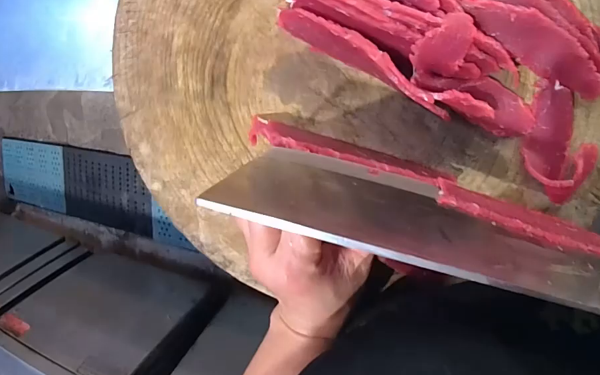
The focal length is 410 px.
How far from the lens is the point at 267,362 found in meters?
0.286

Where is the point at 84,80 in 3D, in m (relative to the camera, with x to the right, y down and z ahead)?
(-0.266, -0.137, 0.441)

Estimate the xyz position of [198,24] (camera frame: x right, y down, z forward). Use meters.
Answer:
(-0.079, -0.124, 0.287)

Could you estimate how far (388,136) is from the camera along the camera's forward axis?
0.273m

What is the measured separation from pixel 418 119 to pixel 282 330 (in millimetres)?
178

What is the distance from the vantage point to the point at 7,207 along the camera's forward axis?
1662mm

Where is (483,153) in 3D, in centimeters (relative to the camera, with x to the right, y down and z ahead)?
(12.2, -2.5, 25.5)

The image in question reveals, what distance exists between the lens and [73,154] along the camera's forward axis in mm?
1491

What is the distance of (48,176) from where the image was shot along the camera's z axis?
5.086 feet

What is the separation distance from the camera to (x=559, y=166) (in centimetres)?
23.7

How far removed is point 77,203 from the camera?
1.565 metres

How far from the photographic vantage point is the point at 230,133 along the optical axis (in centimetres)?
30.5

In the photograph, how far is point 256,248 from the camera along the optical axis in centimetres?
24.2
